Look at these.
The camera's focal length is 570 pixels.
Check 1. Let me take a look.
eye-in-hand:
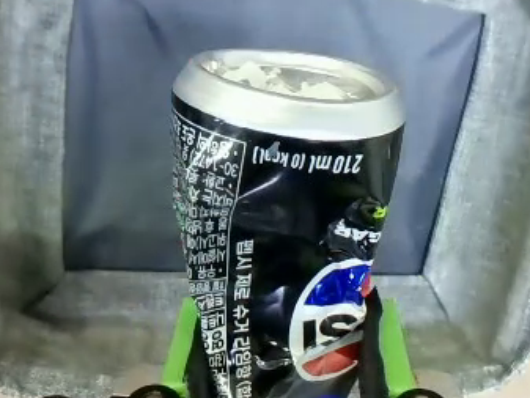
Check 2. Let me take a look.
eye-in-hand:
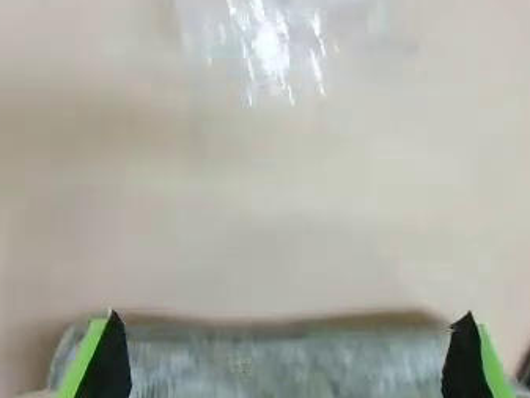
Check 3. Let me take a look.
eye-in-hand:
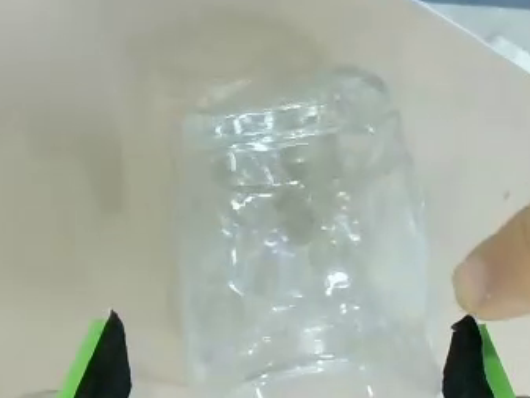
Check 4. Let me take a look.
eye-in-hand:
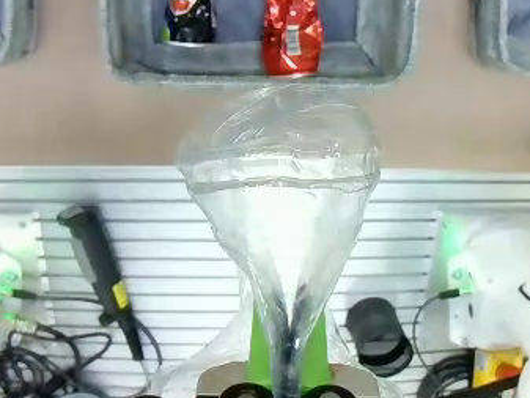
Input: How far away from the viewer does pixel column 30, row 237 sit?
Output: approximately 30.4 inches
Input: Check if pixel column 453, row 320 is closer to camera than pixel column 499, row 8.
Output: no
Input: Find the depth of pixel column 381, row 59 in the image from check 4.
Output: approximately 21.9 inches
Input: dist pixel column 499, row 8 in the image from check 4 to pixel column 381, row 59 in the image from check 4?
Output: approximately 5.1 inches
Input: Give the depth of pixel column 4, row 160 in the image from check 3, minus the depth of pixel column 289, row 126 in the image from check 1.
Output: 2.1 inches
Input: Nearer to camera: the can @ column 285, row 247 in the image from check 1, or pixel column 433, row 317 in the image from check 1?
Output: the can @ column 285, row 247 in the image from check 1
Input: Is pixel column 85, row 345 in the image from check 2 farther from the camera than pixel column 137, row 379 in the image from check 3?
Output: no
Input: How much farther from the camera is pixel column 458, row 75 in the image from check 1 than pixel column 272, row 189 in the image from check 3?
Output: 4.2 inches
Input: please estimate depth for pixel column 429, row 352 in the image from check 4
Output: approximately 35.6 inches
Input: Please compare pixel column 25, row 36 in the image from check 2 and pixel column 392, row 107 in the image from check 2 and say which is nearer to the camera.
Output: pixel column 25, row 36 in the image from check 2
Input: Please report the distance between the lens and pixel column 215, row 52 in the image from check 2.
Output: approximately 9.5 inches
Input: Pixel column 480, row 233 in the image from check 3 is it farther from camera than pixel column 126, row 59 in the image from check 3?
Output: yes
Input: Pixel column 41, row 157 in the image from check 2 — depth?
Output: approximately 8.9 inches
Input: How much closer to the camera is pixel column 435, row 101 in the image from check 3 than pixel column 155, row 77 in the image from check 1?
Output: 2.9 inches
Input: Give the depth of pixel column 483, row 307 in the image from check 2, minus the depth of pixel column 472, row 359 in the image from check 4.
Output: -20.5 inches
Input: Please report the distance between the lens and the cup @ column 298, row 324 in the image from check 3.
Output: approximately 7.9 inches
